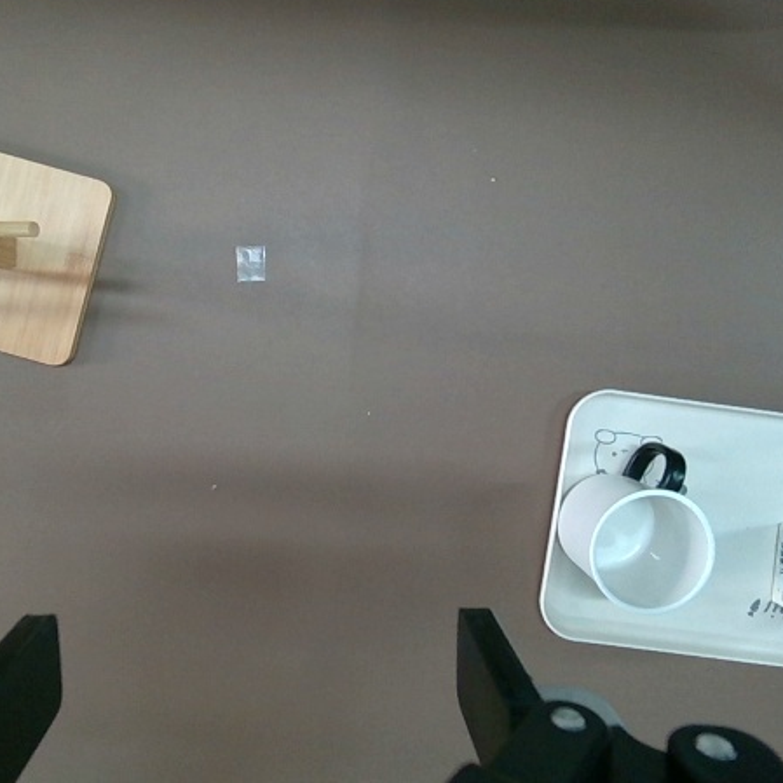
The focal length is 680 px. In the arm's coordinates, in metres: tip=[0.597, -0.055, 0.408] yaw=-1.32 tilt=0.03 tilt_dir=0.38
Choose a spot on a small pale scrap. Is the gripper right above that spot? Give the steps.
Small pale scrap: at (251, 255)
Where the gripper would land: (296, 415)
Offset right in the image ~ -0.034 m
Offset up in the image ~ 0.136 m
Image right, in the arm's axes = (cos(yaw), sin(yaw)) = (cos(-1.32), sin(-1.32)) = (0.248, -0.969)
Image up, in the arm's axes = (-sin(yaw), cos(yaw)) = (0.969, 0.248)
Move = offset right * image right + offset up * image up = -0.034 * (0.248, -0.969) + 0.136 * (0.969, 0.248) = (0.123, 0.067) m
Goal = tip + move = (0.597, -0.055) + (0.123, 0.067) = (0.720, 0.012) m
Length of the move = sqrt(0.123**2 + 0.067**2) = 0.140 m
Lined up (within 0.02 m)? 0.140 >= 0.02, so no
